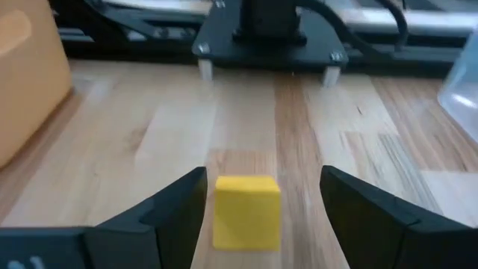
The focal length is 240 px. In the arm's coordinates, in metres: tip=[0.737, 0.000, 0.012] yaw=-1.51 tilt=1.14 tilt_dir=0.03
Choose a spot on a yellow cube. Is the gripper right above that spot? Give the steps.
Yellow cube: pixel (246, 211)
Spot straight below the gripper: (266, 178)
Offset right in the image ≈ -0.009 m
Offset up in the image ≈ -0.013 m
Image right, in the arm's axes = (cos(yaw), sin(yaw)) = (cos(-1.51), sin(-1.51)) = (0.061, -0.998)
Image up, in the arm's axes = (-sin(yaw), cos(yaw)) = (0.998, 0.061)
Move = offset right × image right + offset up × image up = -0.009 × (0.061, -0.998) + (-0.013) × (0.998, 0.061) = (-0.014, 0.008) m
Target = tip + move = (0.737, 0.000) + (-0.014, 0.008) = (0.723, 0.008) m
Distance to move = √((-0.014)² + 0.008²) = 0.016 m
Lined up (within 0.02 m)? 0.016 < 0.02, so yes
